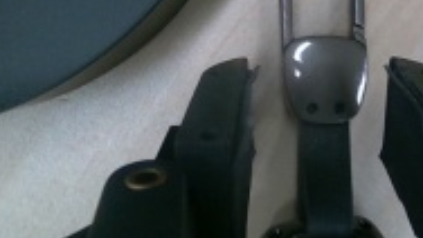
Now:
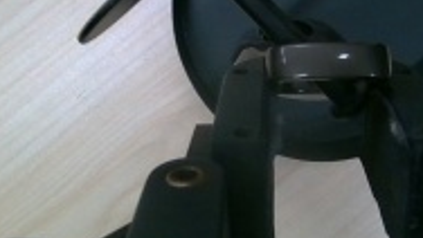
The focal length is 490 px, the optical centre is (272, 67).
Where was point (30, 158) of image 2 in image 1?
out of view
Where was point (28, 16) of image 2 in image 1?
out of view
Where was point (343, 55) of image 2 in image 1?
moved
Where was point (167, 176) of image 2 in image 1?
on the gripper
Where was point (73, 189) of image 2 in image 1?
out of view
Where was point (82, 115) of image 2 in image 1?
out of view
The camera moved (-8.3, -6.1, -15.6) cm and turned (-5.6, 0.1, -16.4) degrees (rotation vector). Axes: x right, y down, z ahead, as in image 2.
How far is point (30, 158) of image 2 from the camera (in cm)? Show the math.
In image 1: out of view, so can't triangulate
Estimated depth: about 26.9 cm
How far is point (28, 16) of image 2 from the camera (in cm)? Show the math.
In image 1: out of view, so can't triangulate
Estimated depth: about 25.7 cm
